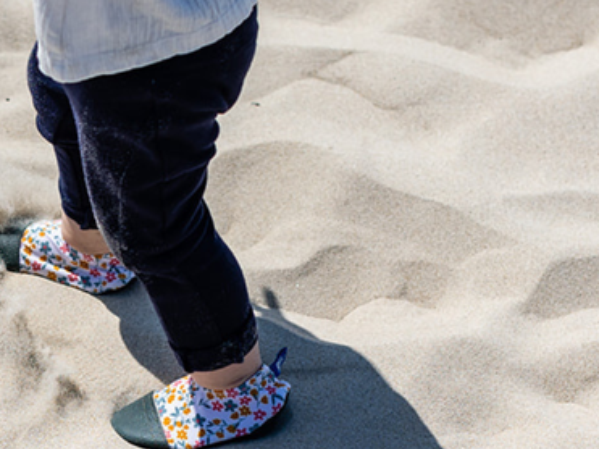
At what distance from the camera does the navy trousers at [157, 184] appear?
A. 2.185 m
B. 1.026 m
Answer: B
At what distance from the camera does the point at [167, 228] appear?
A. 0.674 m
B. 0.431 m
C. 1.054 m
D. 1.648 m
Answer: C
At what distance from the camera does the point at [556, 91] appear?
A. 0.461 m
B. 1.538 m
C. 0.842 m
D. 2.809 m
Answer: B
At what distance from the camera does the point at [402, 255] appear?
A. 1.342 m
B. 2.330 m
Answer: A
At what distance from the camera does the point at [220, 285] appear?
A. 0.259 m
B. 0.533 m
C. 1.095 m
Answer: C
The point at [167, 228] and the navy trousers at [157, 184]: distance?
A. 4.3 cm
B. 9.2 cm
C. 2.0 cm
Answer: A
